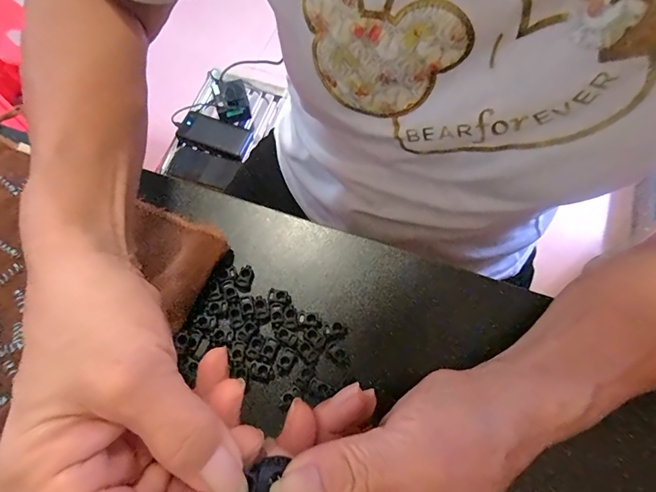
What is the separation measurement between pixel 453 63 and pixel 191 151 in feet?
2.252

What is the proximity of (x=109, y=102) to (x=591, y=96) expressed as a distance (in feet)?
0.873

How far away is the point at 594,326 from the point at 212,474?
0.653 feet

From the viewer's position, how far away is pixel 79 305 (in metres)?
0.131

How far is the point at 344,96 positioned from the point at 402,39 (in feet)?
0.179

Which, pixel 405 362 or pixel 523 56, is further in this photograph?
pixel 405 362

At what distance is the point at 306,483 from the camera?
0.143 metres

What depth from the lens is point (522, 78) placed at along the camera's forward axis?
215 millimetres

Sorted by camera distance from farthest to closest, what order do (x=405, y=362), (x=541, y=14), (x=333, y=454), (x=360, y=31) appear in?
1. (x=405, y=362)
2. (x=360, y=31)
3. (x=541, y=14)
4. (x=333, y=454)

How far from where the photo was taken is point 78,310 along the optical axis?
130mm

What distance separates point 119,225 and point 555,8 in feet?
0.770

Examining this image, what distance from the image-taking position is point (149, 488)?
14.2cm

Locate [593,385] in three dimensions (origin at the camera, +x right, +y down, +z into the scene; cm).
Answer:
(11.8, 6.3, 18.3)

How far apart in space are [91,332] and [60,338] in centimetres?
1.1

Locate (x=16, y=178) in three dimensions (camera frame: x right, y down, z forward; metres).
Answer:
(-0.245, -0.053, 0.280)

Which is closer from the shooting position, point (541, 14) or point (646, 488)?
point (541, 14)

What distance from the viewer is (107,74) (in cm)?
22.7

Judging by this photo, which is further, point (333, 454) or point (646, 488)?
point (646, 488)

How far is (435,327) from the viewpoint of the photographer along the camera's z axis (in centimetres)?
28.8

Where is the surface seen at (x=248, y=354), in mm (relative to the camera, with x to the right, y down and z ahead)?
(-52, 69, 242)

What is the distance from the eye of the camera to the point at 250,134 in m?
0.822

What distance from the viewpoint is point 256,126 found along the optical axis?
0.835 m

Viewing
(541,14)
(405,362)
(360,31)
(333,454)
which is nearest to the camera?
(333,454)
